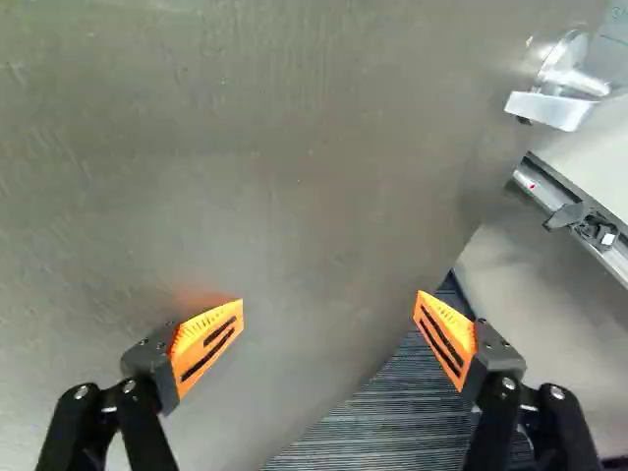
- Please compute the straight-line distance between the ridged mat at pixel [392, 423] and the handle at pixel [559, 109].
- 39.6 inches
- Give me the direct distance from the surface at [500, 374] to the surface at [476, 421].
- 41.5 inches
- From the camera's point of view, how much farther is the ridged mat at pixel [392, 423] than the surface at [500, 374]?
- 27.5 inches
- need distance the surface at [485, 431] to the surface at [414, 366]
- 41.1 inches
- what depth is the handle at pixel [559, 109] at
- 6.3 inches
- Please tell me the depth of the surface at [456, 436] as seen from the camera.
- 30.4 inches
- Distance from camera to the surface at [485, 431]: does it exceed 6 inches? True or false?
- false
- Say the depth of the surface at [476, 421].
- 31.5 inches
